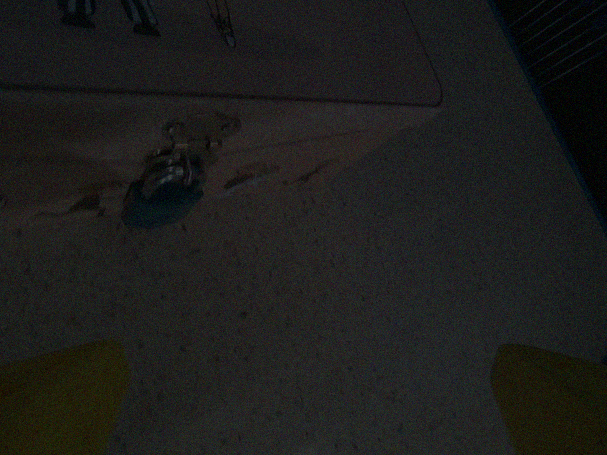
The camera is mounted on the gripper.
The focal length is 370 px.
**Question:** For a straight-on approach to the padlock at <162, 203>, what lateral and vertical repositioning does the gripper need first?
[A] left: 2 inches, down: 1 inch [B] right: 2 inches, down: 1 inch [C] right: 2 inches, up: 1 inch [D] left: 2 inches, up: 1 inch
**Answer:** D

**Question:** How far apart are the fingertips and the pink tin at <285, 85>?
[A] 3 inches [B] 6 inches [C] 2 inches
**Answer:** A

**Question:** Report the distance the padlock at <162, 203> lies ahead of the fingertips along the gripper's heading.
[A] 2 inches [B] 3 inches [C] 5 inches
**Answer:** A

